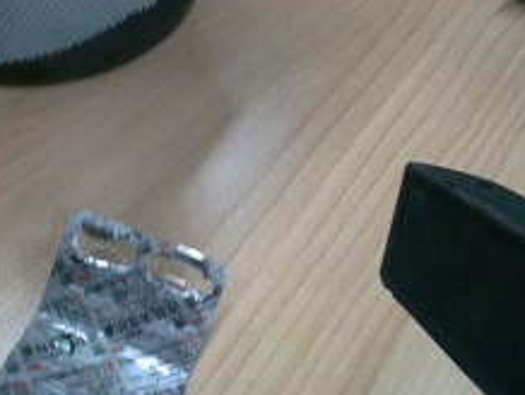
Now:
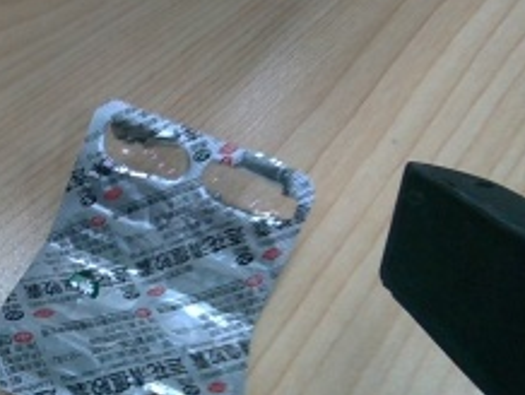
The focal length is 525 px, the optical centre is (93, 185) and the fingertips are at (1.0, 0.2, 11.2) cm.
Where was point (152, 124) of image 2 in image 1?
[110, 227]
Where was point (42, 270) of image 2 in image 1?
[33, 334]
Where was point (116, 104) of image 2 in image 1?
[85, 213]
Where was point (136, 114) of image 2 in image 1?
[98, 220]
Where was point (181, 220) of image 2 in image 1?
[134, 296]
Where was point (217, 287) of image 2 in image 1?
[161, 345]
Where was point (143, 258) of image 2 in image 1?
[107, 324]
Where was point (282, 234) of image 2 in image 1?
[205, 306]
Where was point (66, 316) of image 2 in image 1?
[50, 369]
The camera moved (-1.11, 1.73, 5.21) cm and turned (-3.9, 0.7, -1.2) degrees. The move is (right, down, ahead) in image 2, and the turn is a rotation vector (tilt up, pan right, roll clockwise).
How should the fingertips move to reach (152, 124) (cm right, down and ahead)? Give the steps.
Same point in image 1: (110, 227)
Lens distortion: small
Corrected for the turn = (110, 227) rotated by (3.9, -0.7, 1.2) degrees = (103, 191)
Shift in y = 191 - 124 = 67 px
Pixels from centre = 191 - 185 = 6 px
Depth = (focal length * move down - pixels from centre * move ahead) / shift = (525 * 1.73 - 6 * 5.21) / 67 = (908.25 - 31.26) / 67 = 876.99 / 67 = 13.1 cm
Right of the camera = (x - centre x) * depth / focal length = (152 - 93) * 13.1 / 525 = 1.5 cm
Down from the camera = (y - centre y) * depth / focal length = (124 - 185) * 13.1 / 525 = -1.5 cm
Offset = (right, down, depth) - fingertips = (1.5, -1.5, 13.1) - (1.0, 0.2, 11.2) = (0.5, -1.7, 1.9) cm
Would closing now pinch that exact spot? no
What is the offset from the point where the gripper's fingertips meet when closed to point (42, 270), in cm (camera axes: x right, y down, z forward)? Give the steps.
Same point in image 1: (33, 334)
Lens distortion: small
Corrected for the turn = (33, 334) rotated by (3.9, -0.7, 1.2) degrees = (25, 295)
Shift in y = 295 - 270 = 25 px
Pixels from centre = 295 - 185 = 110 px
Depth = (focal length * move down - pixels from centre * move ahead) / shift = (525 * 1.73 - 110 * 5.21) / 25 = (908.25 - 573.1) / 25 = 335.15 / 25 = 13.4 cm
Right of the camera = (x - centre x) * depth / focal length = (42 - 93) * 13.4 / 525 = -1.3 cm
Down from the camera = (y - centre y) * depth / focal length = (270 - 185) * 13.4 / 525 = 2.2 cm
Offset = (right, down, depth) - fingertips = (-1.3, 2.2, 13.4) - (1.0, 0.2, 11.2) = (-2.3, 2.0, 2.2) cm
Would closing now pinch that exact spot? no
